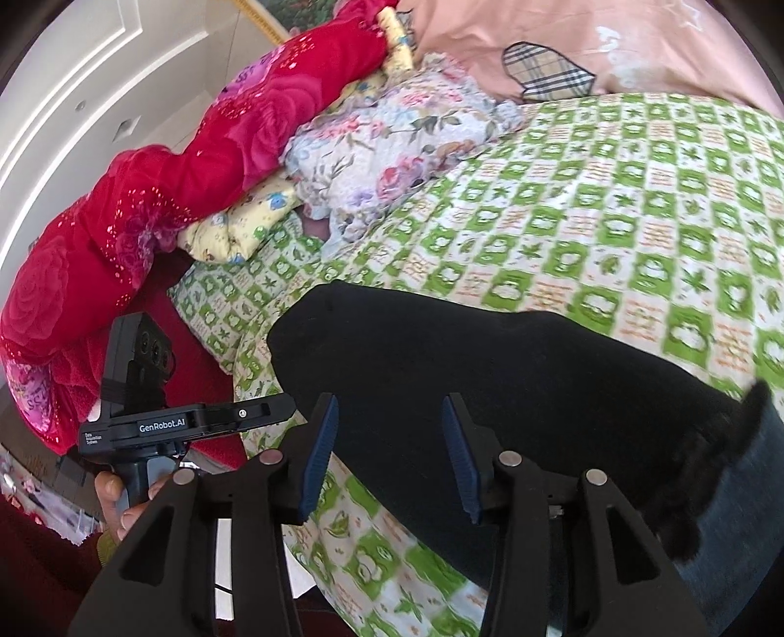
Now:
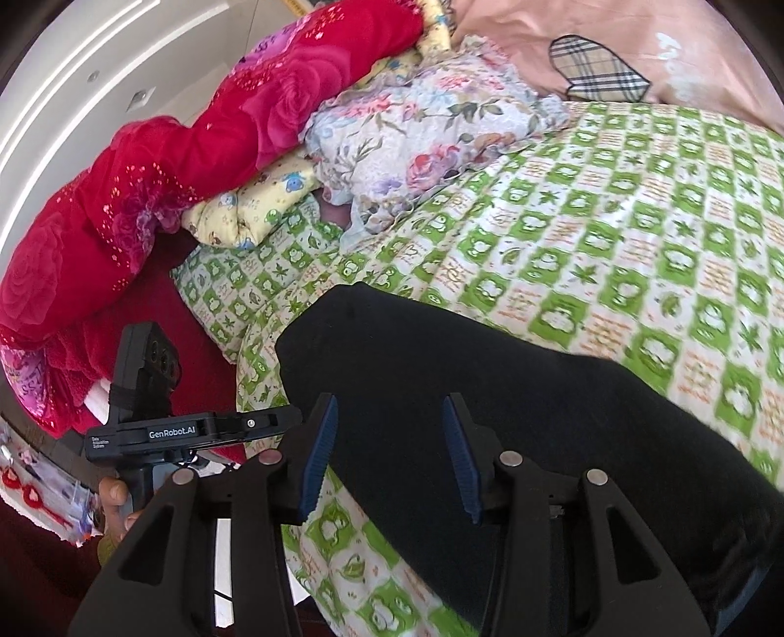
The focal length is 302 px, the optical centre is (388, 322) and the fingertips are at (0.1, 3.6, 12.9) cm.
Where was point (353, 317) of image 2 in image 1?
[332, 309]
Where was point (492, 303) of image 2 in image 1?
[451, 286]
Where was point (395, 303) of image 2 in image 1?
[365, 292]
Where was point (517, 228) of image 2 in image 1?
[473, 222]
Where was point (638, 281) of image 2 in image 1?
[579, 250]
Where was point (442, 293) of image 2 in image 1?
[408, 283]
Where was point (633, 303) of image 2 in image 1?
[574, 268]
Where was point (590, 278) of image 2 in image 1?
[535, 254]
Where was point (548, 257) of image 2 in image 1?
[499, 242]
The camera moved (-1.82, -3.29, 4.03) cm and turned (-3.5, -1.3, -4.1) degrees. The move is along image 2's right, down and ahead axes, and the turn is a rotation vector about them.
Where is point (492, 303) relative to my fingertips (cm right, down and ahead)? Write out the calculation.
Match in image 1: (451, 286)
Lens distortion: small
Without the rotation = (451, 286) rotated by (3.5, 1.3, 4.1) degrees = (462, 272)
Disparity in y = 272 - 303 = -31 px
Pixels from centre = 272 - 322 = -50 px
Depth = (focal length * move down - pixels from centre * move ahead) / disparity = (302 * (-3.29) - (-50) * 4.03) / (-31) = (-993.58 - (-201.5)) / (-31) = -792.08 / (-31) = 25.6 cm
Right of the camera ~ 9.1 cm
Down from the camera ~ -1.7 cm
Offset = (right, down, depth) - fingertips = (9.1, -1.7, 25.6) - (0.1, 3.6, 12.9) = (9.0, -5.3, 12.7) cm
If I closed now, would that point be between the fingertips? no
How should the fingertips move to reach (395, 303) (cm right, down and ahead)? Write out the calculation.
Match in image 1: (365, 292)
Lens distortion: small
Without the rotation = (365, 292) rotated by (3.5, 1.3, 4.1) degrees = (375, 272)
Disparity in y = 272 - 303 = -31 px
Pixels from centre = 272 - 322 = -50 px
Depth = (focal length * move down - pixels from centre * move ahead) / disparity = (302 * (-3.29) - (-50) * 4.03) / (-31) = (-993.58 - (-201.5)) / (-31) = -792.08 / (-31) = 25.6 cm
Right of the camera = (x - centre x) * depth / focal length = (395 - 388) * 25.6 / 302 = 0.6 cm
Down from the camera = (y - centre y) * depth / focal length = (303 - 322) * 25.6 / 302 = -1.6 cm
Offset = (right, down, depth) - fingertips = (0.6, -1.6, 25.6) - (0.1, 3.6, 12.9) = (0.5, -5.2, 12.7) cm
If I closed now, would that point be between the fingertips? no
